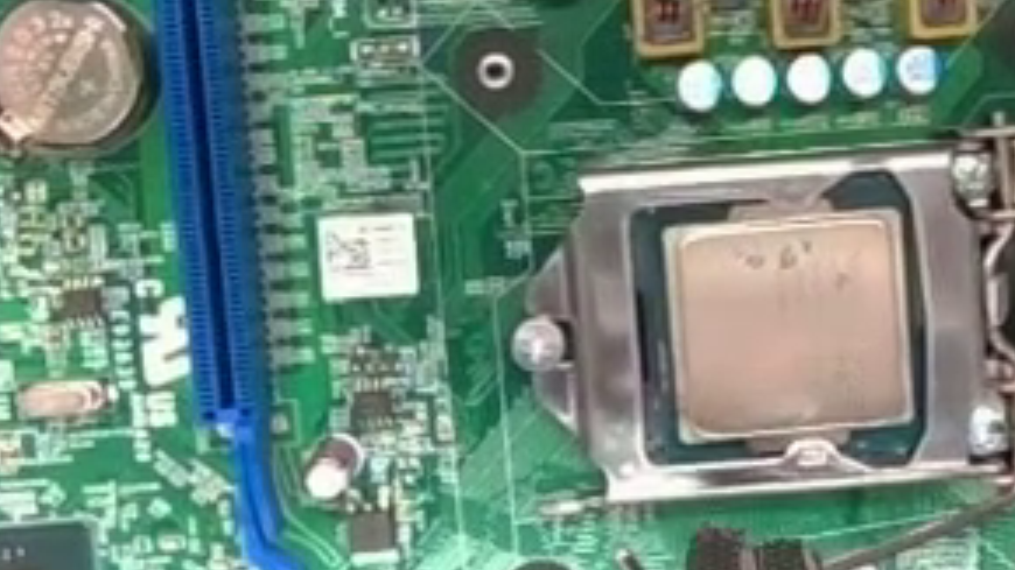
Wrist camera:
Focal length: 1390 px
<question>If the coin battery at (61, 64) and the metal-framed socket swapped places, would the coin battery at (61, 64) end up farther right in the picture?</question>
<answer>yes</answer>
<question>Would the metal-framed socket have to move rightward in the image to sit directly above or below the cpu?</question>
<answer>yes</answer>
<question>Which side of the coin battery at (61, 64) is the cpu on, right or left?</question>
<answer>right</answer>
